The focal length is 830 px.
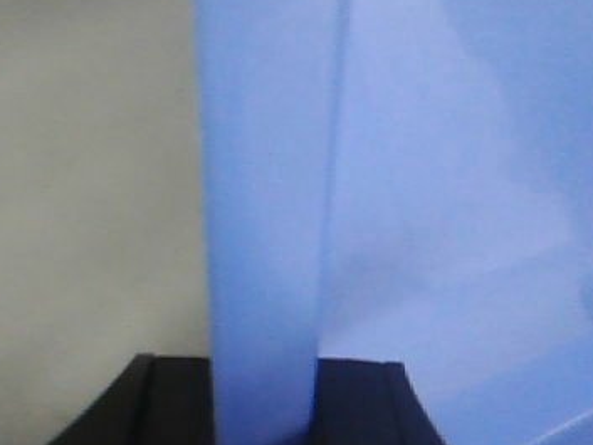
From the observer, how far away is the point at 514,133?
21.9cm

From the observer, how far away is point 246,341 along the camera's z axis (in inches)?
3.55

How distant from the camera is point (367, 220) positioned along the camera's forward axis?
0.714 feet

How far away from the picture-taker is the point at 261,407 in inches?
3.68

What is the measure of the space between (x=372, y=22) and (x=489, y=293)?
0.078 meters

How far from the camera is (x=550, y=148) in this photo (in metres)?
0.222

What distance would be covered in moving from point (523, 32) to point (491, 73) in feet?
0.041

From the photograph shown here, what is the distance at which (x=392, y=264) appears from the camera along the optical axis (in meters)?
0.220

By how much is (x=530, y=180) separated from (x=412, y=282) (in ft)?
0.135

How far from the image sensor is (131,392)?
0.099 metres

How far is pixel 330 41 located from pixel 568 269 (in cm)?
17.3

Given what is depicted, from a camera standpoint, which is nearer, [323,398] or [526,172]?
[323,398]

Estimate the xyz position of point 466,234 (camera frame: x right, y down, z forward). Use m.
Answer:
(0.045, 0.003, 0.222)

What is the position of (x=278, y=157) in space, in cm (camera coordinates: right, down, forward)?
(-0.2, -0.6, 8.2)

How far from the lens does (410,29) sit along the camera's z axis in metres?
0.213

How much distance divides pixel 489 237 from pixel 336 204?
0.041 metres

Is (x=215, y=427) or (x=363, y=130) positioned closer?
(x=215, y=427)

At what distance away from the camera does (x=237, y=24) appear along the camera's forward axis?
7.7 cm

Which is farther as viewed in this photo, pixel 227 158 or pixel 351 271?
pixel 351 271

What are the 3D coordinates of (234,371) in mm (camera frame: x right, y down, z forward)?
(-7, 17, 91)

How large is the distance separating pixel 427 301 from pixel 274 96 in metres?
0.153
